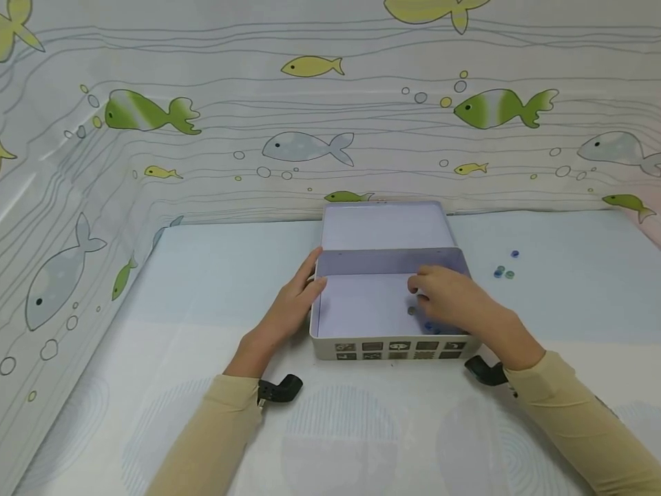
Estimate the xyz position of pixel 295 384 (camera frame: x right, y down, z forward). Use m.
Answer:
(-0.046, 0.202, 0.433)

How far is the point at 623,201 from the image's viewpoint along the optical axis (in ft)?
2.11

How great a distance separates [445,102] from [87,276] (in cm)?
59.8

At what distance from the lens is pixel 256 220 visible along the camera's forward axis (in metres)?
0.73

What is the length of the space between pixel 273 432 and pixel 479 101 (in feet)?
2.05

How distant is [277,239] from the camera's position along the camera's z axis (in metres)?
0.70

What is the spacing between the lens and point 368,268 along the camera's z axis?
1.842 feet

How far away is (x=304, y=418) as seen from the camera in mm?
427

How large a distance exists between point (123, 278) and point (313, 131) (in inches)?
16.55

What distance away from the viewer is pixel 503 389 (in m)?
0.43

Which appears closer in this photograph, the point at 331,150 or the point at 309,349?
the point at 309,349

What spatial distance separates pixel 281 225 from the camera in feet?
2.42

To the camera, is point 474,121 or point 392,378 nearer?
point 392,378

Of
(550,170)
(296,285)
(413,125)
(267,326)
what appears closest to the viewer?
(267,326)

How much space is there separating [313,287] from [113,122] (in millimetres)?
429

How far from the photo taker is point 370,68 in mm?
487

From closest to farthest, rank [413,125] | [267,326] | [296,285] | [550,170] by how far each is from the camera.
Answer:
1. [267,326]
2. [296,285]
3. [413,125]
4. [550,170]

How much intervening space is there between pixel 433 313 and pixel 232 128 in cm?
45.9

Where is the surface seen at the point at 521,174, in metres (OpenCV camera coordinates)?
(0.387, -0.167, 0.633)

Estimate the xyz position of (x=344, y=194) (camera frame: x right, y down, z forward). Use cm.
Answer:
(3.0, -12.4, 67.6)

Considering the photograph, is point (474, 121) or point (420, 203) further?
point (420, 203)

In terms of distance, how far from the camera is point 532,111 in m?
0.54

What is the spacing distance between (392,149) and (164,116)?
0.38 m
